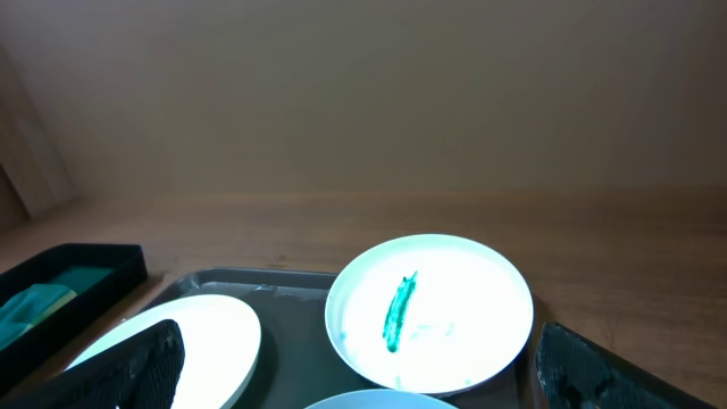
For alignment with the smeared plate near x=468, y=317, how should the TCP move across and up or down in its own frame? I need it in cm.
9.7 to the right / 16.1 down
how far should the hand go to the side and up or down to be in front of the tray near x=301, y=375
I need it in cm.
5.1 to the left / 19.4 down
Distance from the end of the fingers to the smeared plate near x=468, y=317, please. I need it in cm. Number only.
26.7
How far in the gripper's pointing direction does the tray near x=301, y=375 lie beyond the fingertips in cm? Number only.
15.3
